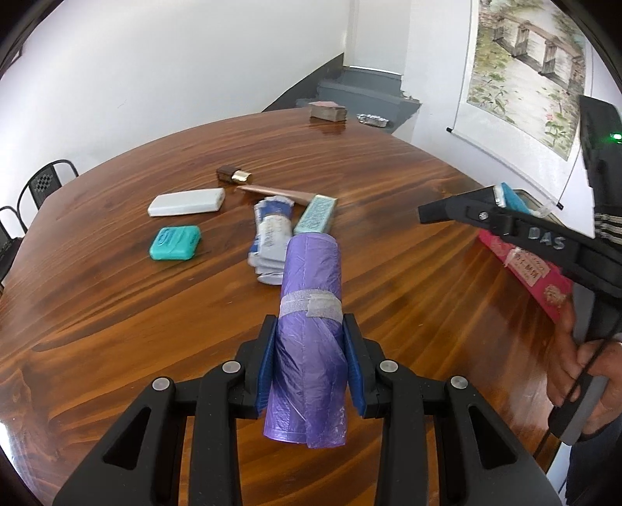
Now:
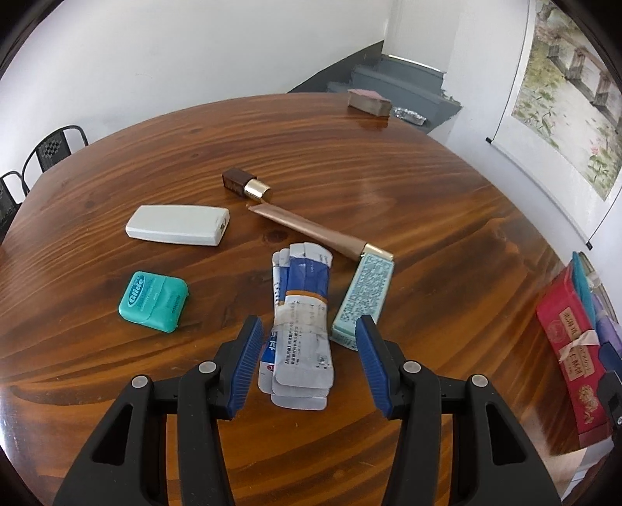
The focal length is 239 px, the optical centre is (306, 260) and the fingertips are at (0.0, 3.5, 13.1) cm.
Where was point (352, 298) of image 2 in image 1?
[306, 217]
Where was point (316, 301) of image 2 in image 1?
[283, 217]
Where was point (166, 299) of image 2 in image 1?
[187, 237]
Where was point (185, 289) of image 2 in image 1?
[199, 232]
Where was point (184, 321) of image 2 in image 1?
[198, 252]
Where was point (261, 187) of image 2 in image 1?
[244, 174]
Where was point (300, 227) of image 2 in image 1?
[273, 192]
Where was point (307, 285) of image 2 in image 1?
[277, 211]
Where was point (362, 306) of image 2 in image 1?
[313, 220]
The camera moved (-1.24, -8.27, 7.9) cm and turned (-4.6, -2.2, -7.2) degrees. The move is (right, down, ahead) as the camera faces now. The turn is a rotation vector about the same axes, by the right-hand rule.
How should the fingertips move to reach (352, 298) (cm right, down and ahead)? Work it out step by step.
In image 1: (306, 217)
Lens distortion: small
Corrected for the turn = (306, 217) rotated by (4.6, 2.2, 7.2) degrees = (322, 198)
Disparity in y = 198 - 298 = -100 px
Pixels from centre = 198 - 260 = -62 px
Depth = (focal length × move down - pixels from centre × move ahead) / disparity = (239 × (-8.27) - (-62) × 7.9) / (-100) = (-1976.53 - (-489.8)) / (-100) = -1486.73 / (-100) = 14.9 cm
Right of the camera = (x - centre x) × depth / focal length = (352 - 306) × 14.9 / 239 = 2.9 cm
Down from the camera = (y - centre y) × depth / focal length = (298 - 260) × 14.9 / 239 = 2.4 cm
From the fingertips = (right, down, depth) - fingertips = (2.9, 2.4, 14.9) - (0.0, 3.5, 13.1) = (2.9, -1.1, 1.8) cm
Would closing now pinch that exact spot? no
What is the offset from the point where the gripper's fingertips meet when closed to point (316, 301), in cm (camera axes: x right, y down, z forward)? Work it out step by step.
In image 1: (283, 217)
Lens distortion: small
Corrected for the turn = (283, 217) rotated by (4.6, 2.2, 7.2) degrees = (299, 195)
Disparity in y = 195 - 301 = -106 px
Pixels from centre = 195 - 260 = -65 px
Depth = (focal length × move down - pixels from centre × move ahead) / disparity = (239 × (-8.27) - (-65) × 7.9) / (-106) = (-1976.53 - (-513.5)) / (-106) = -1463.03 / (-106) = 13.8 cm
Right of the camera = (x - centre x) × depth / focal length = (316 - 306) × 13.8 / 239 = 0.6 cm
Down from the camera = (y - centre y) × depth / focal length = (301 - 260) × 13.8 / 239 = 2.4 cm
From the fingertips = (right, down, depth) - fingertips = (0.6, 2.4, 13.8) - (0.0, 3.5, 13.1) = (0.6, -1.1, 0.7) cm
Would closing now pinch that exact spot? maybe
